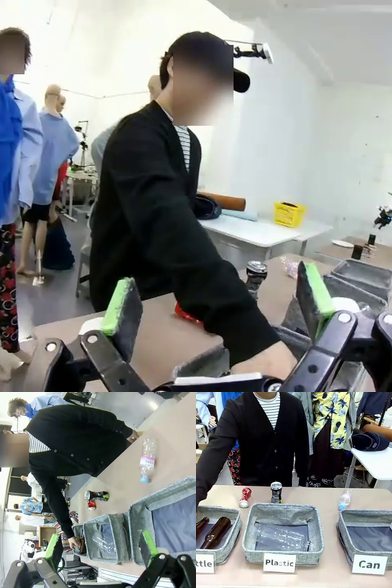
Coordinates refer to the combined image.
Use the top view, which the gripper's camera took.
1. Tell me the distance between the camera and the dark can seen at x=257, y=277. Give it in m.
roughly 0.72 metres
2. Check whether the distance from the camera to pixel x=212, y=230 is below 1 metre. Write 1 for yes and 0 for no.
0
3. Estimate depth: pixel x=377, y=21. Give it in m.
roughly 1.65 metres
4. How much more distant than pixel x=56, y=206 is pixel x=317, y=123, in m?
roughly 0.49 metres
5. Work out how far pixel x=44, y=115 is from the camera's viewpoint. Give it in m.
roughly 2.07 metres
